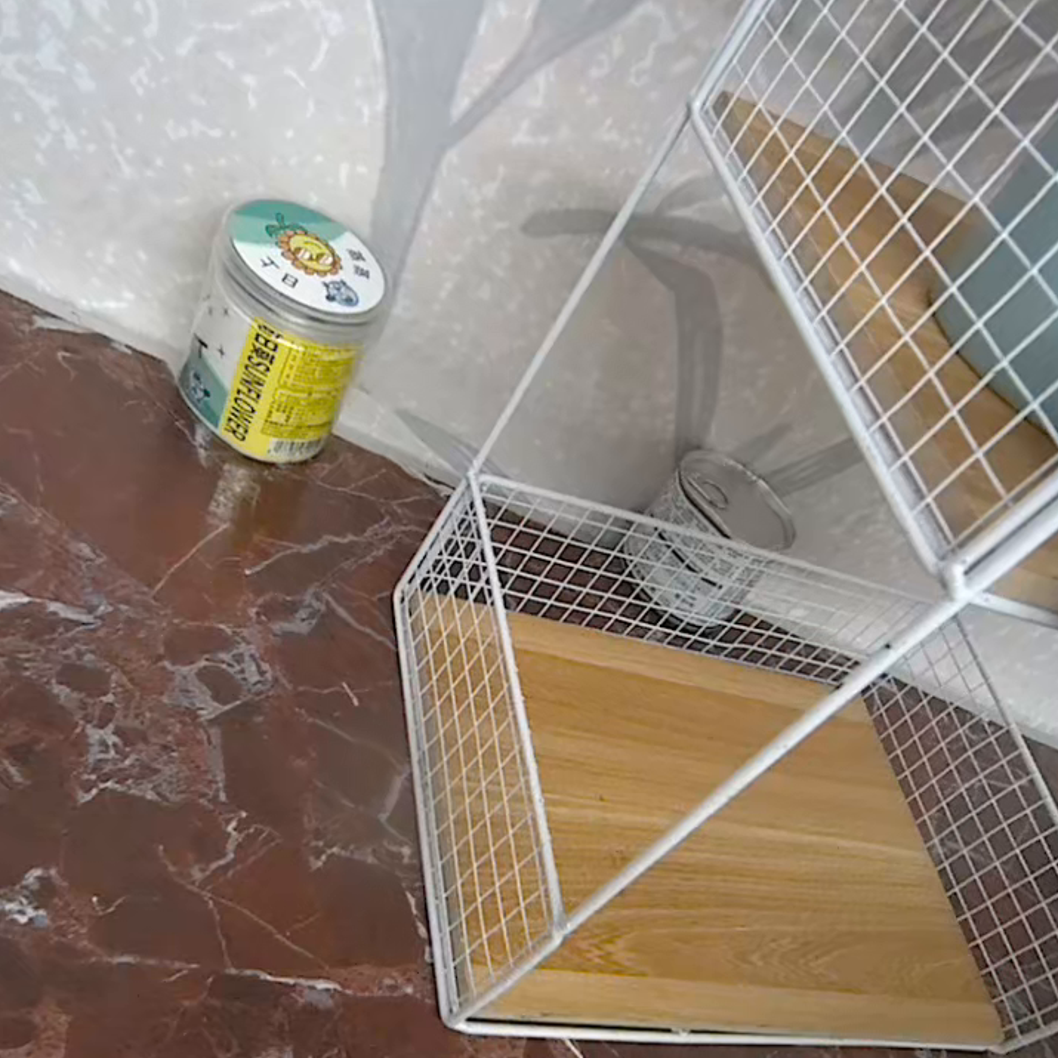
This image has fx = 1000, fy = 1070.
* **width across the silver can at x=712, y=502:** 67 mm
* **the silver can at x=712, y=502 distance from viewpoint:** 540 mm
